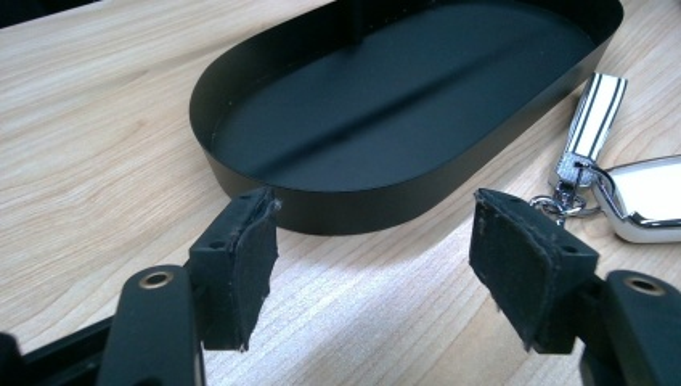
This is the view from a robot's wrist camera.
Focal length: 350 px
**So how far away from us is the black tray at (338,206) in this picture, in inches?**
5.5 inches.

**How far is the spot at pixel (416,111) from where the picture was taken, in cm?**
20.7 centimeters.

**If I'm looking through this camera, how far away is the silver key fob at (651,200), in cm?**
14.6 centimeters.

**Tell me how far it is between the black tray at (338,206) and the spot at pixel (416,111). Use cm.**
9.8 centimeters.

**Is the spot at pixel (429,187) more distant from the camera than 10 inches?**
No.

